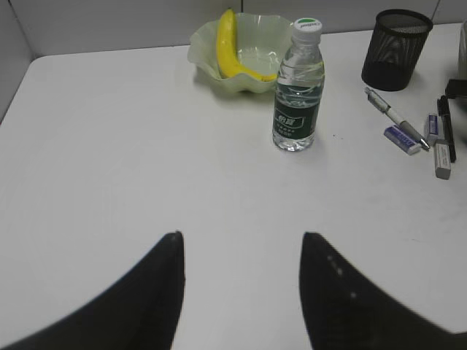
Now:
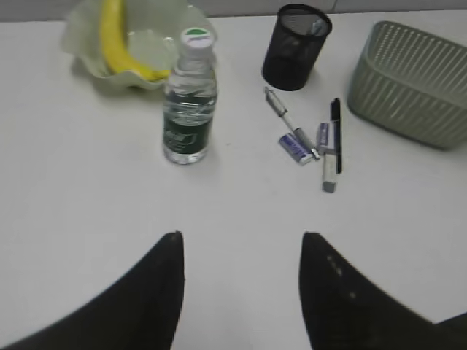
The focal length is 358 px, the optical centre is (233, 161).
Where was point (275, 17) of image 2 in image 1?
[371, 29]
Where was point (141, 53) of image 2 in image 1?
[249, 66]
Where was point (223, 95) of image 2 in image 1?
[325, 96]
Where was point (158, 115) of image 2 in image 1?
[267, 112]
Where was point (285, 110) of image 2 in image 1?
[388, 106]
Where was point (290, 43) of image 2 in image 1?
[389, 44]
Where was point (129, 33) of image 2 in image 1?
[239, 51]
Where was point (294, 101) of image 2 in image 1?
[396, 100]
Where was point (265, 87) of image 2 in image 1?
[367, 88]
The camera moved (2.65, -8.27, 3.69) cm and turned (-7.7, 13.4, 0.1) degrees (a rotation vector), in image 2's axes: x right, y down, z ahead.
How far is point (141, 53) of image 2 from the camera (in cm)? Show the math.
Match in image 1: (249, 66)
Lens distortion: small
Without the rotation = (249, 66) rotated by (7.7, -13.4, -0.1) degrees = (163, 10)
Shift in y = 10 − 53 = -43 px
Pixels from centre = 10 − 161 = -151 px
Depth = (focal length × move down − pixels from centre × move ahead) ÷ shift = (358 × (-8.27) − (-151) × 3.69) ÷ (-43) = (-2960.66 − (-557.19)) ÷ (-43) = -2403.47 ÷ (-43) = 55.9 cm
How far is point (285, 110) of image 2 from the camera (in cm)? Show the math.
Match in image 1: (388, 106)
Lens distortion: small
Without the rotation = (388, 106) rotated by (7.7, -13.4, -0.1) degrees = (299, 61)
Shift in y = 61 − 110 = -49 px
Pixels from centre = 61 − 161 = -100 px
Depth = (focal length × move down − pixels from centre × move ahead) ÷ shift = (358 × (-8.27) − (-100) × 3.69) ÷ (-49) = (-2960.66 − (-369)) ÷ (-49) = -2591.66 ÷ (-49) = 52.9 cm
